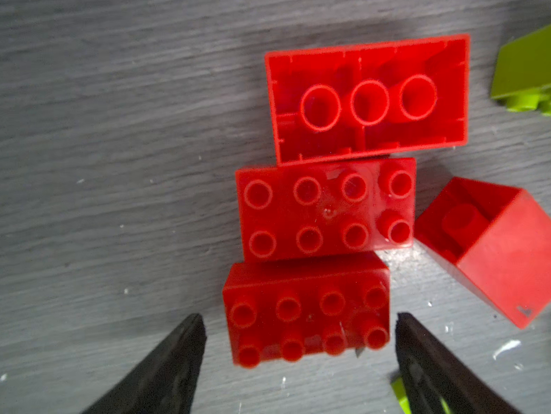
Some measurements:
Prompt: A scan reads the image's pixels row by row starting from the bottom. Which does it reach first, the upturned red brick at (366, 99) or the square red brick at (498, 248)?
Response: The square red brick.

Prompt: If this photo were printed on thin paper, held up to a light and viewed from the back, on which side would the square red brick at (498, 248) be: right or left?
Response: Left.

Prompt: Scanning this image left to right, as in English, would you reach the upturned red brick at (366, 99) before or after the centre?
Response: After.

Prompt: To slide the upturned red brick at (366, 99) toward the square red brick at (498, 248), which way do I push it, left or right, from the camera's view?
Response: Right.

